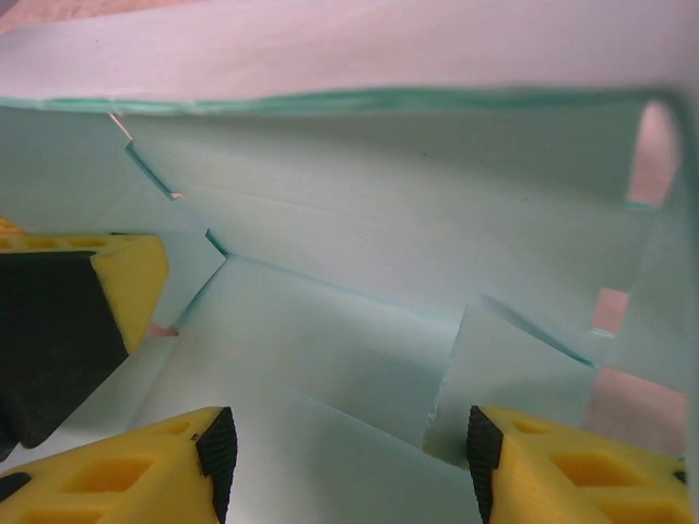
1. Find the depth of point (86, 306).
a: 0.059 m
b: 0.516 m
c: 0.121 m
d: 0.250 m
c
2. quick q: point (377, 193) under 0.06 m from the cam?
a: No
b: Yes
a
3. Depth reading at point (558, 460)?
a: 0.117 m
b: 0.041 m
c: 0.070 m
c
